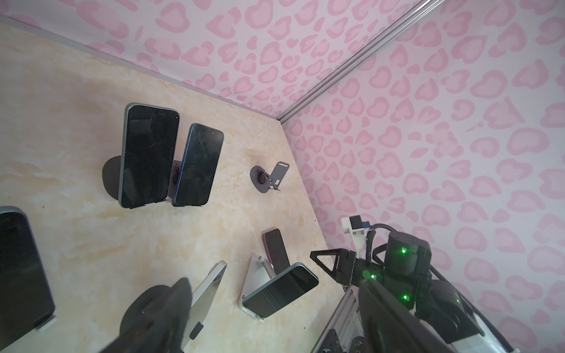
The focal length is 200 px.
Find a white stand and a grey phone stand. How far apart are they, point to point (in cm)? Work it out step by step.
White stand: pixel (259, 272), depth ≈ 47.5 cm
Grey phone stand: pixel (265, 181), depth ≈ 62.1 cm
Offset across the image ≈ 20.1 cm
Depth offset = 62.1 - 47.5 = 14.6 cm
Total distance = √(offset across the image² + depth offset²) = √(20.1² + 14.6²) = 24.8 cm
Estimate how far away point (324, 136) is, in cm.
83.7
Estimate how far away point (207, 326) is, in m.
0.34
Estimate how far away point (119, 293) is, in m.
0.28
